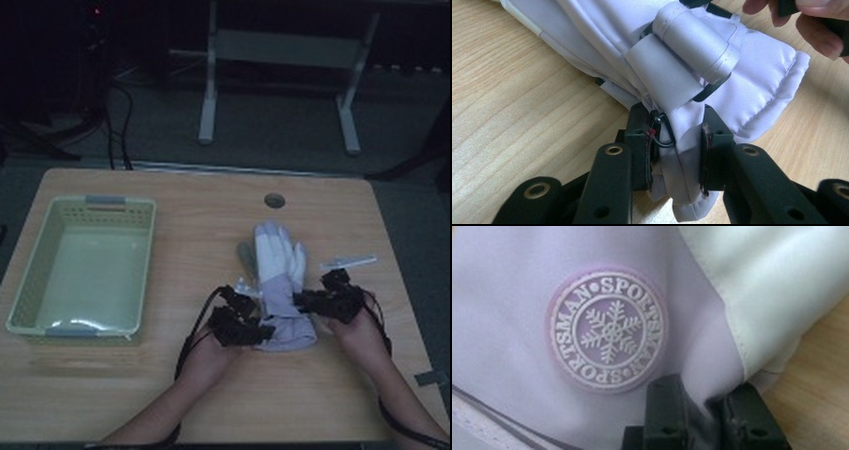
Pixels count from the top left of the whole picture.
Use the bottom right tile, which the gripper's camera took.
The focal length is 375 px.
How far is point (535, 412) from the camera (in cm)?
9.5
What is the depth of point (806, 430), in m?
0.127
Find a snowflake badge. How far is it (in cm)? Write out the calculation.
Location: (609, 330)
Endpoints: (607, 271), (607, 389)
Apparent size = 389 - 271 = 118 px
True size ≈ 2.8 cm
Distance = focal length · true size / apparent size = 375 · 2.8 / 118 = 8.9 cm
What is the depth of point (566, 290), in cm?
8.7
